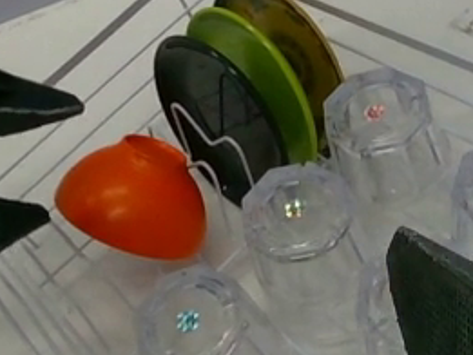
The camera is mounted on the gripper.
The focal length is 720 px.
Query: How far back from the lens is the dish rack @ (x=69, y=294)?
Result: 57.9 cm
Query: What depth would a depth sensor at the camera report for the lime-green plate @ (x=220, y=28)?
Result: 50.5 cm
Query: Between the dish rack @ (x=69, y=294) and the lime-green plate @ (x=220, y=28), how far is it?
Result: 24.8 cm
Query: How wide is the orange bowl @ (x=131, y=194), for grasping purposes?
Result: 9.8 cm
